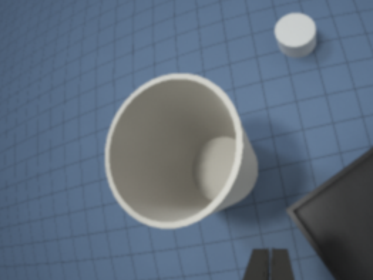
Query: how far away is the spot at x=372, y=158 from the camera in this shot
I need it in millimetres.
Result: The camera sees the spot at x=372, y=158 at a depth of 207 mm.
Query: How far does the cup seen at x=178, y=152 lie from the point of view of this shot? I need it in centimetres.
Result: The camera is separated from the cup seen at x=178, y=152 by 24.7 cm.
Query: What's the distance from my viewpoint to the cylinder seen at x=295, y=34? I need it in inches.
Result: Along the camera's viewing axis, the cylinder seen at x=295, y=34 is 9.3 in out.
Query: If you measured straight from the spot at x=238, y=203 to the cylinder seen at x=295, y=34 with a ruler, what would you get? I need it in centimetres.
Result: The segment joining the spot at x=238, y=203 and the cylinder seen at x=295, y=34 has a length of 14.7 cm.
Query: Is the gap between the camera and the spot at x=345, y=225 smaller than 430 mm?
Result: Yes.
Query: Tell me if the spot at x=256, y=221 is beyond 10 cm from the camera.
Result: Yes.
